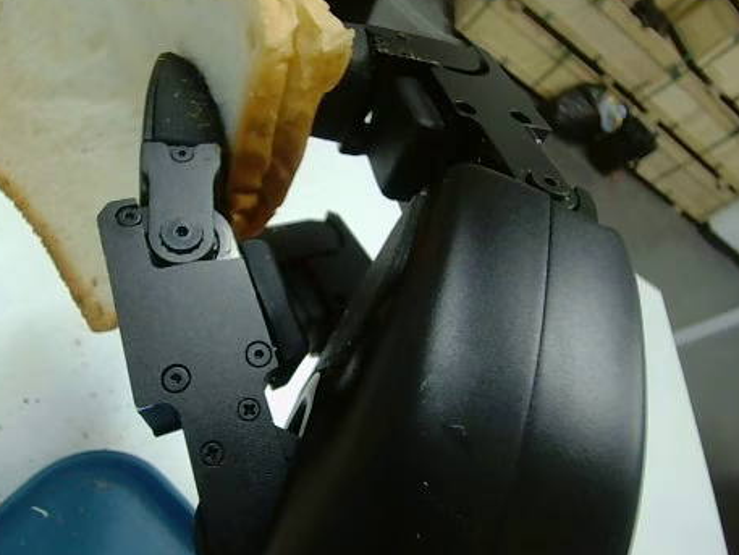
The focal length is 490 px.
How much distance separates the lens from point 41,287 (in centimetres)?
20.7

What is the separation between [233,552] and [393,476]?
26mm

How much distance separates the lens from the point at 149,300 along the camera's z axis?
7.0cm

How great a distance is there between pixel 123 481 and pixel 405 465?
0.18 m

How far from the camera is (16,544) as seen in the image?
0.534ft

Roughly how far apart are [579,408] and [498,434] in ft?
0.04

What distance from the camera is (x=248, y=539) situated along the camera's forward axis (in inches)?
2.47

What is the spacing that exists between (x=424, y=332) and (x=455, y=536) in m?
0.02

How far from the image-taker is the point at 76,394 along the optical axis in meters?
0.20

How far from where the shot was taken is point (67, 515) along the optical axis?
0.576 feet

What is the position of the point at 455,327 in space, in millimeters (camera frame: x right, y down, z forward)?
(10, 6, 62)

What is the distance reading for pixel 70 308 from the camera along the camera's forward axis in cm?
21.2

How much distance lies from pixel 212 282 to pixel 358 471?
0.04m

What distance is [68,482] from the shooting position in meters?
0.18

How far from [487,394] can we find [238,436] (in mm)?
34

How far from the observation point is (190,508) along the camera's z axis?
19.6 cm

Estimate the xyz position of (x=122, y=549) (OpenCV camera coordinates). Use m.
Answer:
(-0.098, 0.109, 0.182)

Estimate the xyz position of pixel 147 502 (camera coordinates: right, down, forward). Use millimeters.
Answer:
(-92, 94, 193)
